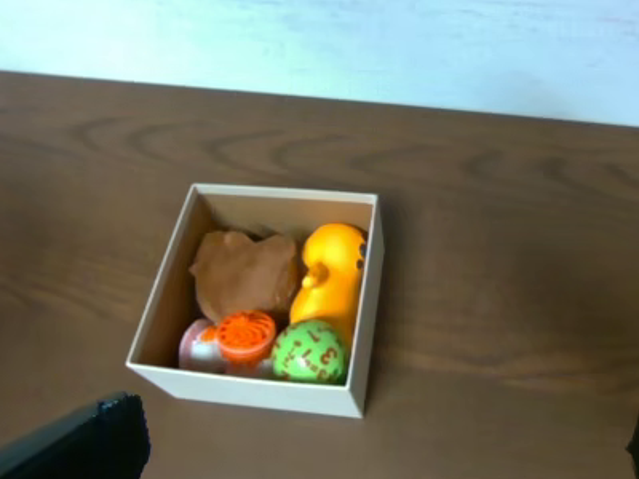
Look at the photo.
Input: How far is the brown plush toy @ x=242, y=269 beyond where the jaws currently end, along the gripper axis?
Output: 36.1cm.
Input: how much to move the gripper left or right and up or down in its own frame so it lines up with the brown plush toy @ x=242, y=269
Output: 13.6cm to the left, 14.6cm down.
